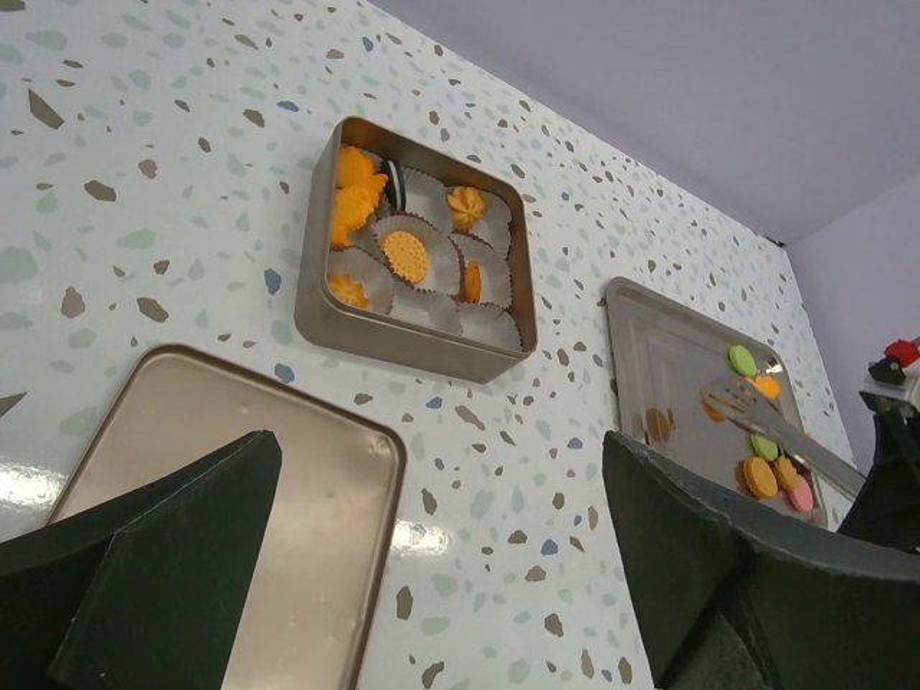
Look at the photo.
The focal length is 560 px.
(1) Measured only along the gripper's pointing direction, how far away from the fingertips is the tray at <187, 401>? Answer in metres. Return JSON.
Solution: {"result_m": 0.126}
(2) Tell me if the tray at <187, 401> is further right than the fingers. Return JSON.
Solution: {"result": false}
